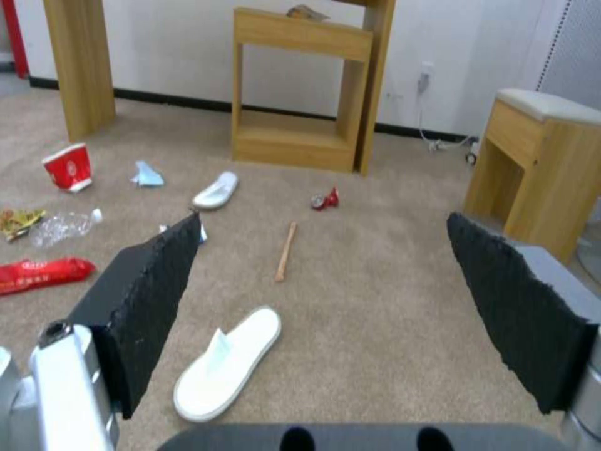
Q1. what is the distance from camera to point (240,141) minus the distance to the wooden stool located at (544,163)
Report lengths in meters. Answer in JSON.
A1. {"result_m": 0.43}

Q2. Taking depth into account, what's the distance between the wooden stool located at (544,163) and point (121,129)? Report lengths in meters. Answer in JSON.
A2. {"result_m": 1.74}

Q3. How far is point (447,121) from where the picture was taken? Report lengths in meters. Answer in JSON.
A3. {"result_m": 2.03}

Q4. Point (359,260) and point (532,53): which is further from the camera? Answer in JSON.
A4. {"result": "point (532,53)"}

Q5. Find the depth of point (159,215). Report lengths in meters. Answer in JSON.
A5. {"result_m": 0.99}

